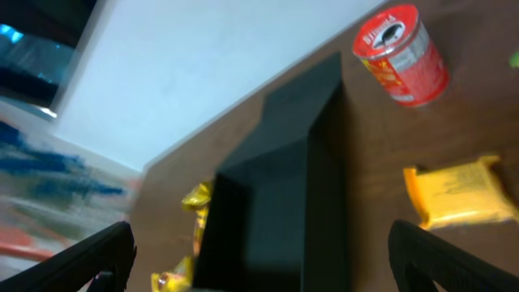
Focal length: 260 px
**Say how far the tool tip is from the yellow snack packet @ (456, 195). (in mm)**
225 mm

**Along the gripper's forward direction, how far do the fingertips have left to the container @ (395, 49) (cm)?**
20.8 cm

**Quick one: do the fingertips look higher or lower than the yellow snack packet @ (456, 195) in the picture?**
Lower

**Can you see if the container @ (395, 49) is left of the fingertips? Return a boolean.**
False

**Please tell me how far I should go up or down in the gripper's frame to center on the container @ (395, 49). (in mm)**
Up: 49 mm

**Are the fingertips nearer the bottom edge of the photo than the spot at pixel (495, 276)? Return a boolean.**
False

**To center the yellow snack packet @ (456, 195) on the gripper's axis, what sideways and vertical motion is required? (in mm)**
Right: 177 mm, then down: 66 mm

